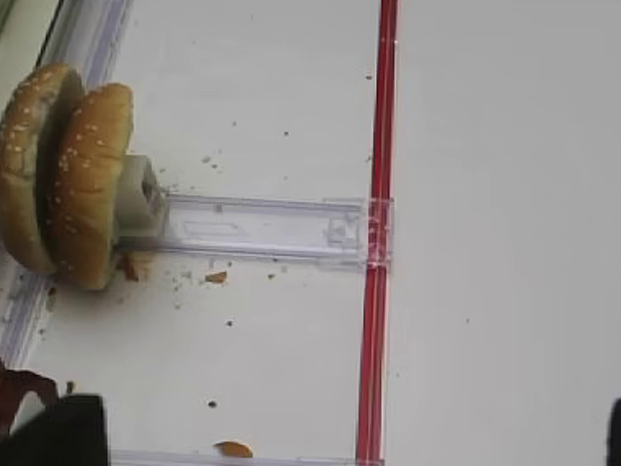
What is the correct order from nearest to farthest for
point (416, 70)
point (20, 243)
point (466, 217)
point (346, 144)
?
1. point (20, 243)
2. point (466, 217)
3. point (346, 144)
4. point (416, 70)

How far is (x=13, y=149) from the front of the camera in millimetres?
319

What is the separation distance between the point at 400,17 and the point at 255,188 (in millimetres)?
155

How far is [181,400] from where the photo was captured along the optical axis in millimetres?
355

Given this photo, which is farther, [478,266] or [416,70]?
[416,70]

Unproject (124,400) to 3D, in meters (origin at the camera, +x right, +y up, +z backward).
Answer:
(-0.081, -0.073, -0.355)

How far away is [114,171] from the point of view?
331mm

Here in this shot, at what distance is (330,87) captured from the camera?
45.9 centimetres

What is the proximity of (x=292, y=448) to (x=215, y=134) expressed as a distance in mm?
182

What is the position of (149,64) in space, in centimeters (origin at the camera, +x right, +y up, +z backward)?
(-9.3, 9.8, -47.0)

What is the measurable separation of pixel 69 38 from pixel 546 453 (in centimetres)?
34.9

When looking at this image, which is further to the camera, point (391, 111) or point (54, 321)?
point (391, 111)

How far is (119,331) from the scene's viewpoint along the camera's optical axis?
374 millimetres

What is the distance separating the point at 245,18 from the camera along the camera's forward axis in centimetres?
49.0

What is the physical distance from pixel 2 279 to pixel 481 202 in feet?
0.783

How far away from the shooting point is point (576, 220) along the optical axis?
1.325 feet

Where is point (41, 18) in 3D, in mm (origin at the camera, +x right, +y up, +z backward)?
(-159, 127, -488)

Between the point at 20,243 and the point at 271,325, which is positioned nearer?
the point at 20,243

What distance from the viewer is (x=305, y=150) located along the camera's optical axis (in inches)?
17.04

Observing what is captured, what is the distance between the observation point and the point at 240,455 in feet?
1.117

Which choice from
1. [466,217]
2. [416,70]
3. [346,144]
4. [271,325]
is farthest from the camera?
[416,70]

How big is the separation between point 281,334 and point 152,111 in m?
0.158

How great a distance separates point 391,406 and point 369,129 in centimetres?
16.2
